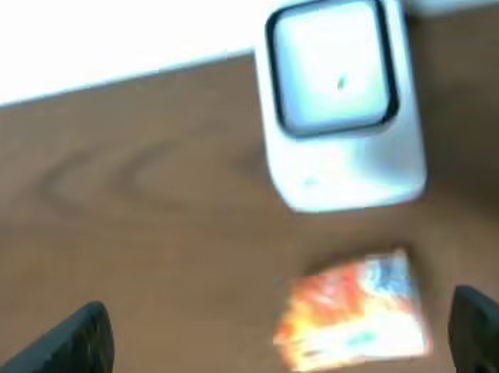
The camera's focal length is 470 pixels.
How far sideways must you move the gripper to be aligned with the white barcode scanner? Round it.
right by 0.04 meters

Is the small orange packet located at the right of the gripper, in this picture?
yes

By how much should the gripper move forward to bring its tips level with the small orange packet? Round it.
0.15 meters

